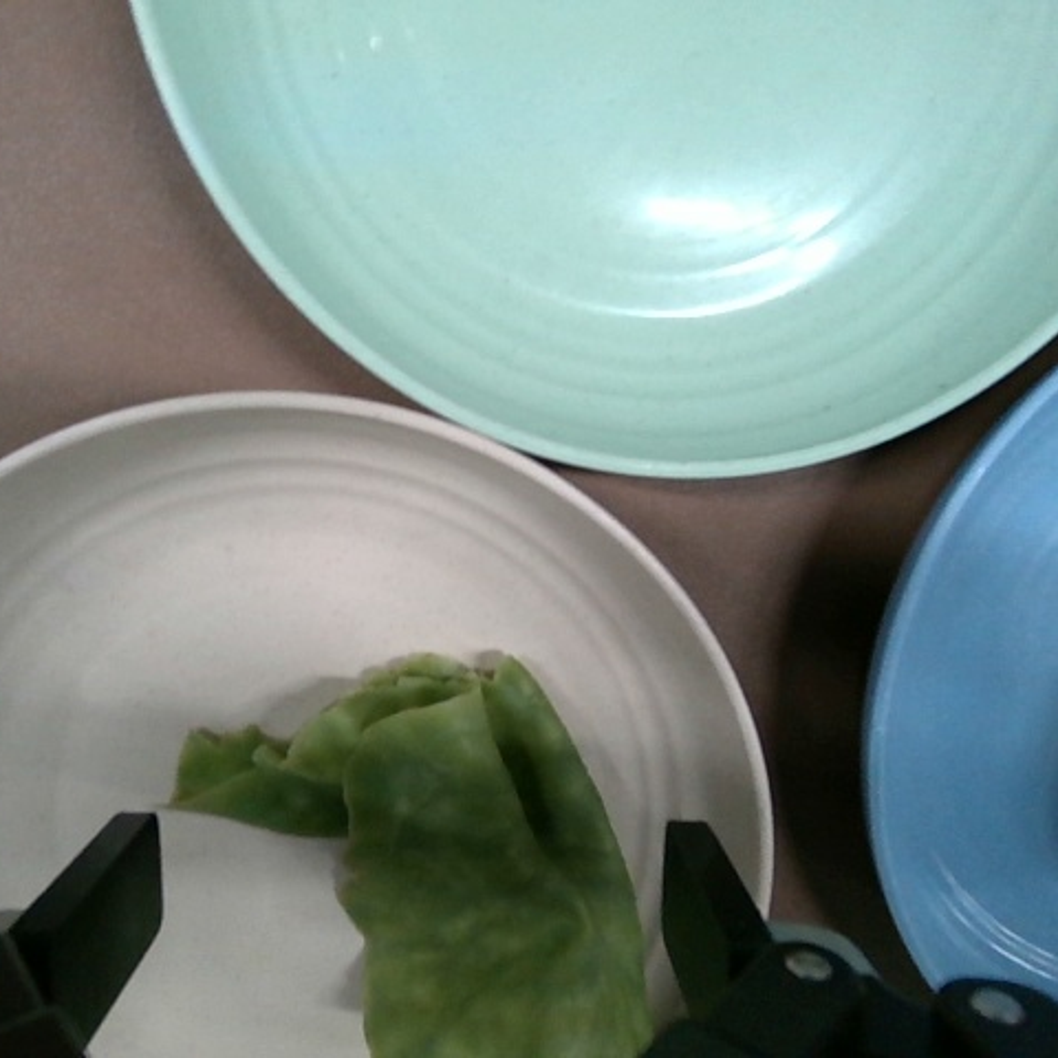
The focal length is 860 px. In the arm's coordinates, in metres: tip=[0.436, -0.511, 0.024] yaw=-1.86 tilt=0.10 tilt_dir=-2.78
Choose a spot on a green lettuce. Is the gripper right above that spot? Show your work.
Green lettuce: at (488, 898)
Where the gripper would land: (414, 842)
Gap right in the image ≈ 0.015 m
Gap up in the image ≈ -0.013 m
Image right, in the arm's axes = (cos(yaw), sin(yaw)) = (cos(-1.86), sin(-1.86)) = (-0.285, -0.958)
Image up, in the arm's axes = (-sin(yaw), cos(yaw)) = (0.958, -0.285)
Move = gap right × image right + gap up × image up = 0.015 × (-0.285, -0.958) + (-0.013) × (0.958, -0.285) = (-0.017, -0.011) m
Goal = tip + move = (0.436, -0.511) + (-0.017, -0.011) = (0.419, -0.522) m
Distance to move = √((-0.017)² + (-0.011)²) = 0.02025 m
Lined up (within 0.02 m)? 0.02025 ≥ 0.02, so no
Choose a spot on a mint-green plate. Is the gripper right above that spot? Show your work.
Mint-green plate: at (644, 236)
Where the gripper would land: (414, 842)
Gap right in the image ≈ 0.050 m
Gap up in the image ≈ 0.118 m
Image right, in the arm's axes = (cos(yaw), sin(yaw)) = (cos(-1.86), sin(-1.86)) = (-0.285, -0.958)
Image up, in the arm's axes = (-sin(yaw), cos(yaw)) = (0.958, -0.285)
Move = gap right × image right + gap up × image up = 0.050 × (-0.285, -0.958) + 0.118 × (0.958, -0.285) = (0.099, -0.082) m
Goal = tip + move = (0.436, -0.511) + (0.099, -0.082) = (0.535, -0.593) m
Distance to move = √(0.099² + (-0.082)²) = 0.129 m
Lined up (within 0.02 m)? 0.129 ≥ 0.02, so no
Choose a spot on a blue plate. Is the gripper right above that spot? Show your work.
Blue plate: at (1017, 710)
Where the gripper would land: (414, 842)
Gap right in the image ≈ 0.139 m
Gap up in the image ≈ 0.014 m
Image right, in the arm's axes = (cos(yaw), sin(yaw)) = (cos(-1.86), sin(-1.86)) = (-0.285, -0.958)
Image up, in the arm's axes = (-sin(yaw), cos(yaw)) = (0.958, -0.285)
Move = gap right × image right + gap up × image up = 0.139 × (-0.285, -0.958) + 0.014 × (0.958, -0.285) = (-0.026, -0.137) m
Goal = tip + move = (0.436, -0.511) + (-0.026, -0.137) = (0.410, -0.648) m
Distance to move = √((-0.026)² + (-0.137)²) = 0.139 m
Lined up (within 0.02 m)? 0.139 ≥ 0.02, so no
